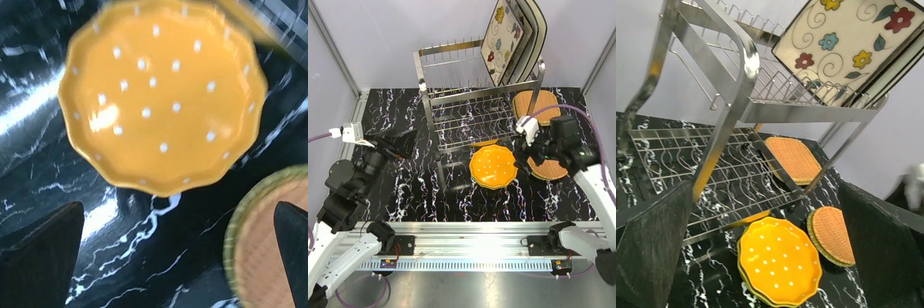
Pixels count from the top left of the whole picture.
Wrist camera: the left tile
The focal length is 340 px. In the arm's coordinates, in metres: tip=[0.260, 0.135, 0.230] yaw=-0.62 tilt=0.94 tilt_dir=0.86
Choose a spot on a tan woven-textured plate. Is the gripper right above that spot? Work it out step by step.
Tan woven-textured plate: pixel (260, 252)
Where the gripper would land: (158, 197)
Error right in the picture ~ 0.104 m
Error up in the picture ~ -0.057 m
Picture right, in the arm's axes = (cos(yaw), sin(yaw)) = (cos(-0.62), sin(-0.62)) = (0.814, -0.581)
Picture up, in the arm's axes = (-sin(yaw), cos(yaw)) = (0.581, 0.814)
Move = error right * picture right + error up * picture up = 0.104 * (0.814, -0.581) + (-0.057) * (0.581, 0.814) = (0.052, -0.107) m
Target = tip + move = (0.260, 0.135) + (0.052, -0.107) = (0.312, 0.028) m
Length of the move = sqrt(0.052**2 + (-0.107)**2) = 0.119 m
Lined up (within 0.02 m)? 0.119 >= 0.02, so no
